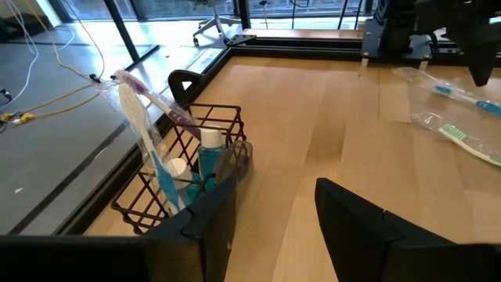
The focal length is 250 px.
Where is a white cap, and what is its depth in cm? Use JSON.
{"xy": [211, 142], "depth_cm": 27.5}
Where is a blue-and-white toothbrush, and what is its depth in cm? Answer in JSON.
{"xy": [135, 110], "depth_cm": 18.8}
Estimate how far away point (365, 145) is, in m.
0.36
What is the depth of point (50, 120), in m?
2.12
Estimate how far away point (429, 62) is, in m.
0.49
